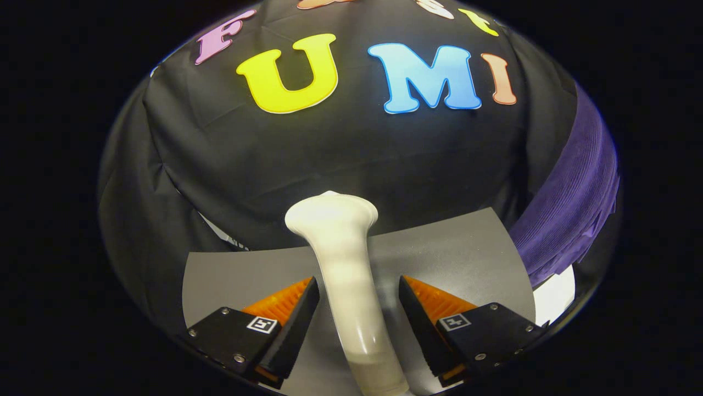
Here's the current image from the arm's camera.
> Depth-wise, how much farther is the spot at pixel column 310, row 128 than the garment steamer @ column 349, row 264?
35.0 cm
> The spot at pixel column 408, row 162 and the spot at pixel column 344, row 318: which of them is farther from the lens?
the spot at pixel column 408, row 162
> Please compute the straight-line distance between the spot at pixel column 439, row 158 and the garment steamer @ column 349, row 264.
60.2 cm
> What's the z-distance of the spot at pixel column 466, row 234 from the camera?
19.3 cm
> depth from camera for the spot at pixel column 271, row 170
56.1 cm
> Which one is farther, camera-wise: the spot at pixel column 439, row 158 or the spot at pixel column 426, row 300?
the spot at pixel column 439, row 158
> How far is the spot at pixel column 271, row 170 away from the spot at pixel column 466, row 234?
59.4 cm
